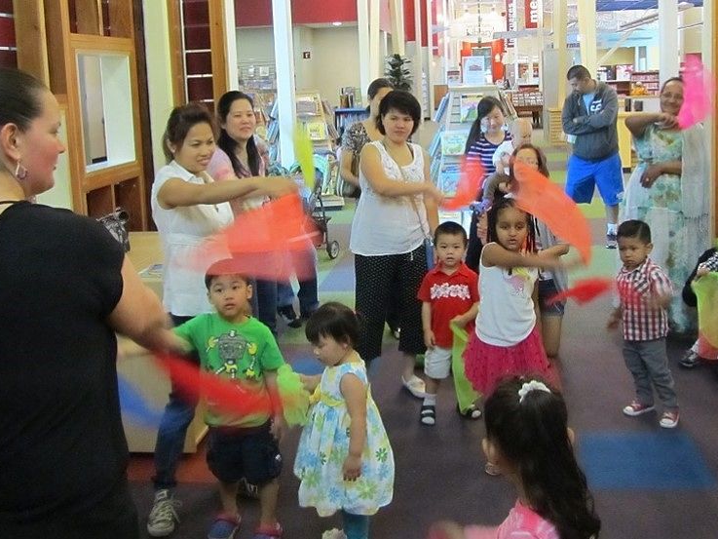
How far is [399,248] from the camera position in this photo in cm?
454

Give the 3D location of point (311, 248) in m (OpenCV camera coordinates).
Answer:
(-0.28, -0.13, 5.70)

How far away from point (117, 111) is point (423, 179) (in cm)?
248

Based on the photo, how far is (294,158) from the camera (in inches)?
353

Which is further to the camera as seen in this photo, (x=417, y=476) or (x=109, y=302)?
(x=417, y=476)

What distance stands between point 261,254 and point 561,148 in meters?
15.1

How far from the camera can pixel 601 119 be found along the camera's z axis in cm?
838

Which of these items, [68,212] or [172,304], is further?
[172,304]

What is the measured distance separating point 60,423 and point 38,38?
3.42 meters

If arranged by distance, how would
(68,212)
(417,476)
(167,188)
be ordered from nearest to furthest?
1. (68,212)
2. (167,188)
3. (417,476)

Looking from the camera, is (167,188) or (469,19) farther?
(469,19)

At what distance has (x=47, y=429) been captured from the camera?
1687 millimetres

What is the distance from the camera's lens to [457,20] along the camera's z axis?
46649 mm

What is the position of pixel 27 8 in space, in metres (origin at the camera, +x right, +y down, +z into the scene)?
(-1.57, -1.24, 4.63)

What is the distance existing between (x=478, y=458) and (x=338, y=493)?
1.14 m

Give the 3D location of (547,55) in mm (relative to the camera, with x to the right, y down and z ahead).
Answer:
(3858, -4375, 19678)

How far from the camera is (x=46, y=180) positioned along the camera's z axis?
1.80 m

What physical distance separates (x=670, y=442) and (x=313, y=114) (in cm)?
834

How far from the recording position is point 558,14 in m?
18.4

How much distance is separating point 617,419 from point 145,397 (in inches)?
86.4

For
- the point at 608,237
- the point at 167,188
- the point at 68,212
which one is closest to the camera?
the point at 68,212

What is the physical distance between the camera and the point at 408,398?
5023mm

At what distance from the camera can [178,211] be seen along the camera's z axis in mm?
3407
